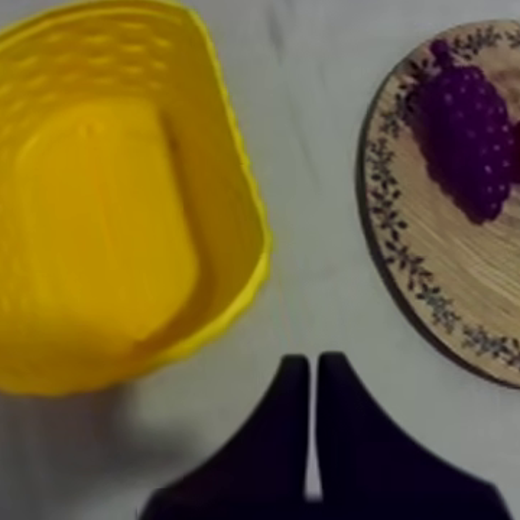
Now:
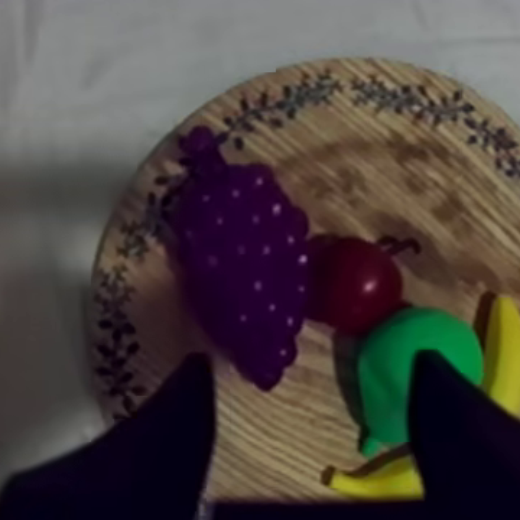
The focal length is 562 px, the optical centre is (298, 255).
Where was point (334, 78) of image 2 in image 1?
[495, 31]
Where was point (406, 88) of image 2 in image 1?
out of view
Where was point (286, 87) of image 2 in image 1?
[469, 35]
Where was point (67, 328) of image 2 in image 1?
[341, 186]
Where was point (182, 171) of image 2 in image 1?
[415, 81]
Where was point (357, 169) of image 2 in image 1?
[519, 89]
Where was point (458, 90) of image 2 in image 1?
out of view
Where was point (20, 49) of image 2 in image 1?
[284, 7]
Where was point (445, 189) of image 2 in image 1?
out of view
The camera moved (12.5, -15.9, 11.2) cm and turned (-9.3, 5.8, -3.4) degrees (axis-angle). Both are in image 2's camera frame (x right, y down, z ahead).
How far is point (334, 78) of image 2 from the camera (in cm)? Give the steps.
Match in image 1: (495, 31)
Lens distortion: too large to triangulate
Estimated depth ≈ 31.8 cm
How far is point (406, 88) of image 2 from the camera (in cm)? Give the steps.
Match in image 1: out of view, so can't triangulate
Estimated depth ≈ 32.7 cm
